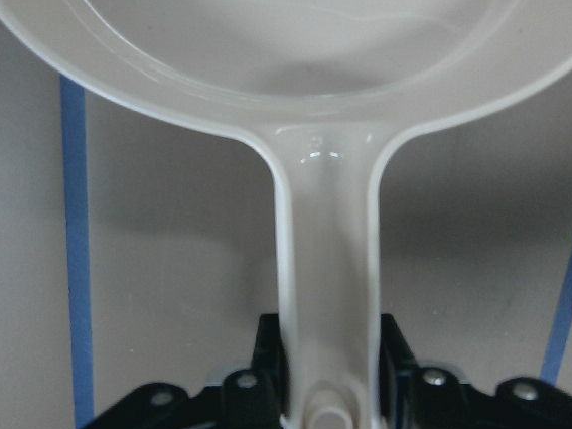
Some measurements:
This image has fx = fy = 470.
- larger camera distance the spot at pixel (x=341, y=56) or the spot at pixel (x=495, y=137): the spot at pixel (x=495, y=137)
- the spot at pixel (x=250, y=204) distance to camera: 21.6 cm
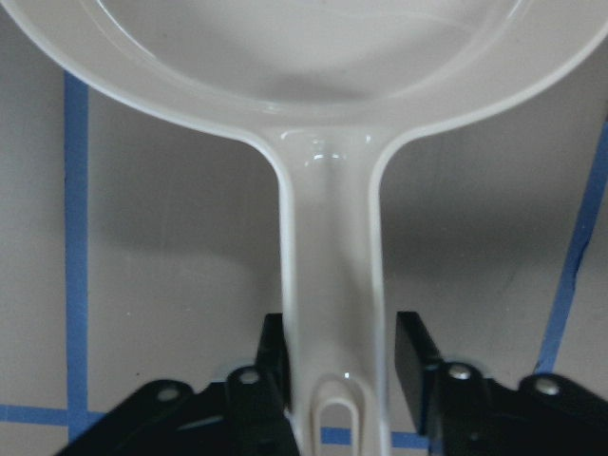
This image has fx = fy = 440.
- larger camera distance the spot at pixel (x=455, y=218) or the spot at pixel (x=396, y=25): the spot at pixel (x=455, y=218)
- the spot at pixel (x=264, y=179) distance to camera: 20.2 cm
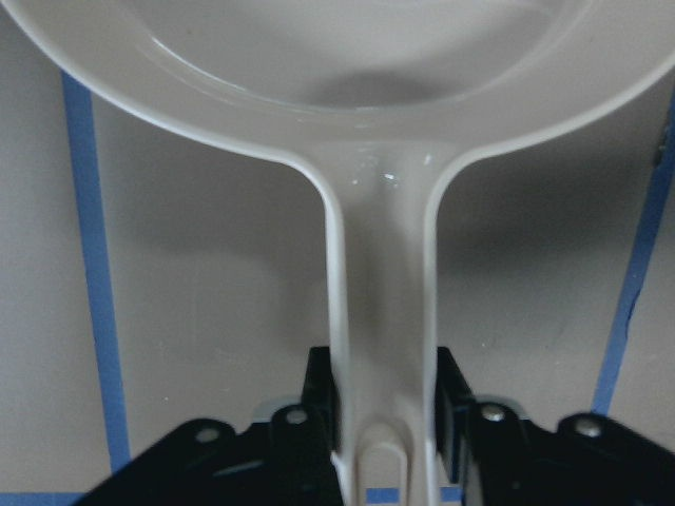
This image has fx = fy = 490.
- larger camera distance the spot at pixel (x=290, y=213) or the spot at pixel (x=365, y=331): the spot at pixel (x=290, y=213)
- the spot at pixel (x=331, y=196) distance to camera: 14.0 cm
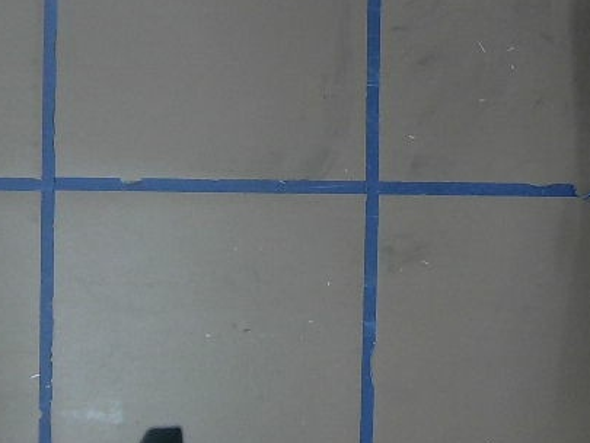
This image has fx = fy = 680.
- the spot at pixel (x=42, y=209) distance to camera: 52.1 cm
